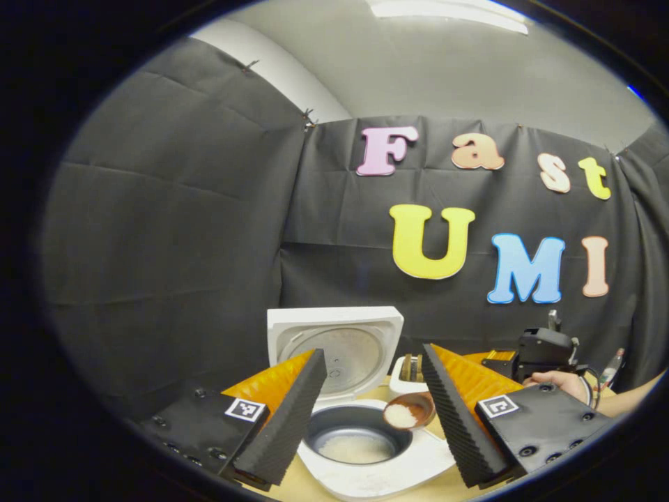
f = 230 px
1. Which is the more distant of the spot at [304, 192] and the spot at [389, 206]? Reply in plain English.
Comparing the spot at [389, 206] and the spot at [304, 192], the more distant object is the spot at [304, 192].
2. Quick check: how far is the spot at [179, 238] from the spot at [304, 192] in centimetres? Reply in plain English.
The actual distance between the spot at [179, 238] and the spot at [304, 192] is close to 64.9 centimetres.
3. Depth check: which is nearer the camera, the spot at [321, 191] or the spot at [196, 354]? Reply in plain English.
The nearer to the camera, of the spot at [321, 191] and the spot at [196, 354], is the spot at [196, 354].
